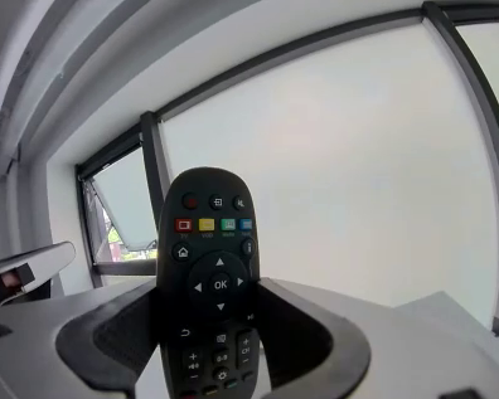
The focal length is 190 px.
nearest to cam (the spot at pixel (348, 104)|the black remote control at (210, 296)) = the black remote control at (210, 296)
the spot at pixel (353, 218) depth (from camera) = 75.7 cm
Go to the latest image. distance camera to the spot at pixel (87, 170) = 114.2 cm
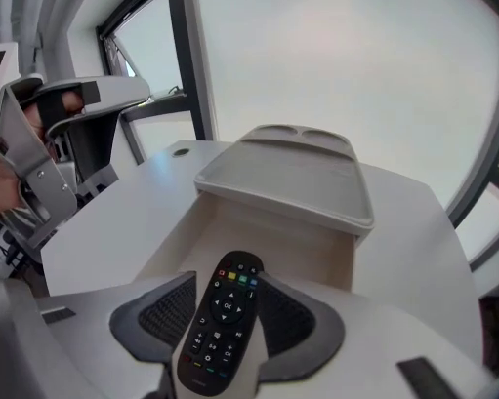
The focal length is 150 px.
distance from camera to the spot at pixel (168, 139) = 100.8 cm
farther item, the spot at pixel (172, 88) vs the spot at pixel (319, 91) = the spot at pixel (172, 88)
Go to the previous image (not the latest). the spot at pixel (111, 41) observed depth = 57.4 cm
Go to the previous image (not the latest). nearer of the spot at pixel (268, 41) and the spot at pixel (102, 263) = the spot at pixel (268, 41)
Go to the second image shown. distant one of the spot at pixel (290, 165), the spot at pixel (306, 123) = the spot at pixel (306, 123)
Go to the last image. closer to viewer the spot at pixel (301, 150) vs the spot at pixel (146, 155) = the spot at pixel (301, 150)
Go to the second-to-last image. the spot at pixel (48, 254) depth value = 12.2 cm
